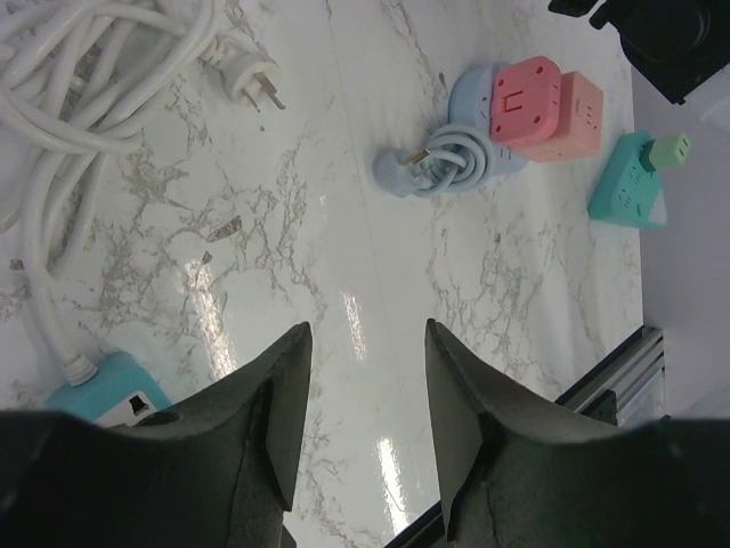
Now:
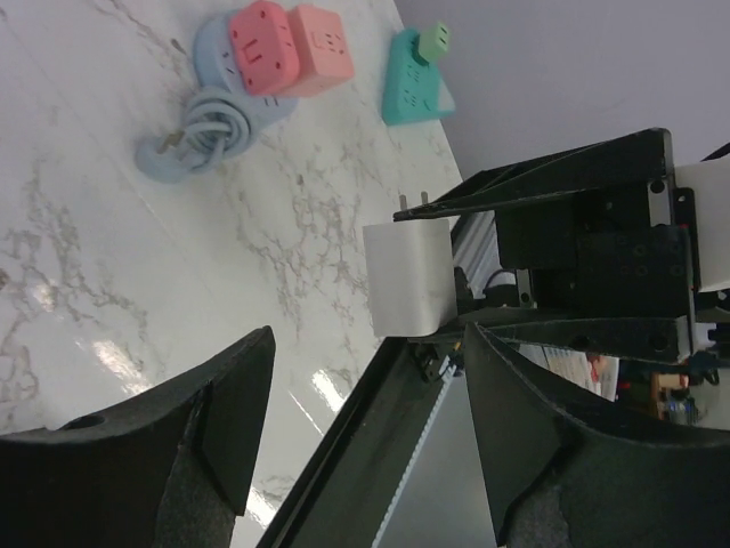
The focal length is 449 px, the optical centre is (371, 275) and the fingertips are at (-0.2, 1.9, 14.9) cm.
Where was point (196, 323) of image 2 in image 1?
[362, 336]
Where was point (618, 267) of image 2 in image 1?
out of view
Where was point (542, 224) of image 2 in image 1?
out of view
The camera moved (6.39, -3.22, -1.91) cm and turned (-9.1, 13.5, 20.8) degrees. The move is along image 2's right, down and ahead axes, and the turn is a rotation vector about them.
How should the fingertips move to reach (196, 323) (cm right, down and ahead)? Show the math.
Match in image 1: (362, 336)
Lens distortion: small
Without the rotation = (362, 336) rotated by (9.1, -13.5, -20.8) degrees = (266, 285)
Shift in x = 266 − 196 = 70 px
Pixels from centre = 266 − 371 = -105 px
Depth = (focal length × move right − pixels from centre × move ahead) / shift = (449 × 6.39 − (-105) × (-1.91)) / 70 = (2869.11 − 200.55) / 70 = 2668.56 / 70 = 38.1 cm
Right of the camera ≈ -15.0 cm
Down from the camera ≈ 4.1 cm
From the fingertips = (right, down, depth) − fingertips = (-15.0, 4.1, 38.1) − (-0.2, 1.9, 14.9) = (-14.8, 2.2, 23.2) cm
If I closed now, would that point be between the fingertips? no
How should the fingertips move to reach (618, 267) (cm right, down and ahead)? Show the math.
Match in image 1: out of view, so can't triangulate
Depth by eye ≈ 21.7 cm
Right of the camera ≈ 12.1 cm
Down from the camera ≈ -0.4 cm
From the fingertips = (right, down, depth) − fingertips = (12.1, -0.4, 21.7) − (-0.2, 1.9, 14.9) = (12.3, -2.3, 6.8) cm
If I closed now, would that point be between the fingertips? no
